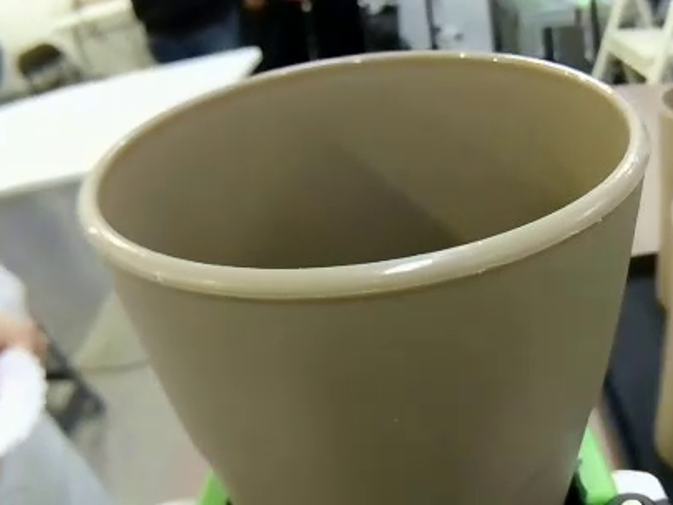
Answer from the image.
Q1. Give me the depth of pixel column 253, row 225. Use mm.
A1. 118 mm

Q2. Work out how far pixel column 0, row 120 is from the camera's viewpoint. Use mm.
A2. 1352 mm

Q3. Pixel column 540, row 191 closer than pixel column 419, row 391?
A3. Nope

Q4. What's the depth to pixel column 142, row 381 in mm?
A4. 1704 mm

Q5. How far from the camera would you say pixel column 60, row 379 is in mm?
A5. 1613 mm

Q6. How far off is pixel column 152, row 225 from whoever took this picture in mm?
A6. 96 mm

Q7. Could you tell me how far apart pixel column 540, row 191 and pixel column 419, row 391 really are in mm?
A7. 59 mm

Q8. Taking depth into account, what's the distance between pixel column 152, row 225 and pixel column 253, row 225 in mm?
A8. 26 mm

